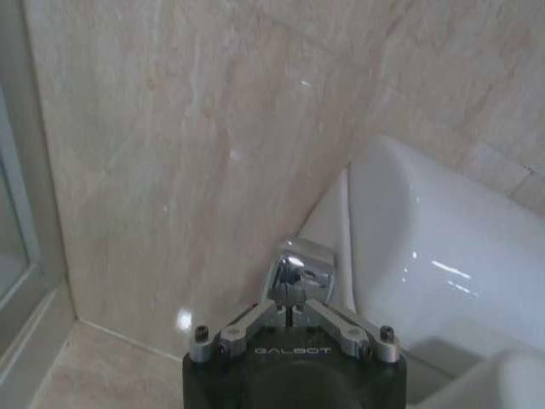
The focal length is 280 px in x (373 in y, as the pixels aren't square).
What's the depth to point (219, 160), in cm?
It's about 34.4 cm away.
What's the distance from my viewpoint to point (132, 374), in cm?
About 56.8 cm.
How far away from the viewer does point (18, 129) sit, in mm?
Roughly 340 mm from the viewpoint.
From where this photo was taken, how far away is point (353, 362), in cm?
Somewhere near 12.1 cm.
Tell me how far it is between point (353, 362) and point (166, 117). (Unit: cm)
Somewhere around 29.2 cm.
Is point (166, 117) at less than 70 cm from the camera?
Yes
